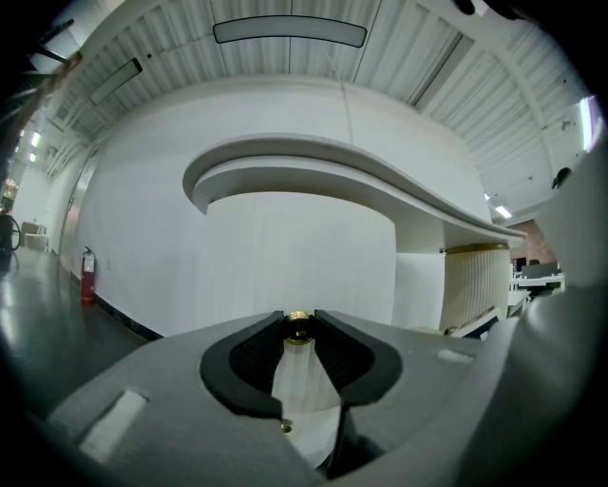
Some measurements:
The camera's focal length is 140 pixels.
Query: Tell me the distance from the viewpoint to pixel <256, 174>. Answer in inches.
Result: I'd say 6.0 inches.
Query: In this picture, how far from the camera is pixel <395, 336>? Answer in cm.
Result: 6.0 centimetres.
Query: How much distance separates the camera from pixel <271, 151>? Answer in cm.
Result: About 13.5 centimetres.
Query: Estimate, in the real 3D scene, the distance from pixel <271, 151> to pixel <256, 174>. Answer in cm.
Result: roughly 3.1 centimetres
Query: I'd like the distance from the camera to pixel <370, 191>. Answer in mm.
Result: Estimated at 165 millimetres.
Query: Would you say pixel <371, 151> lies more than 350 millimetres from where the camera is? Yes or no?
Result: Yes
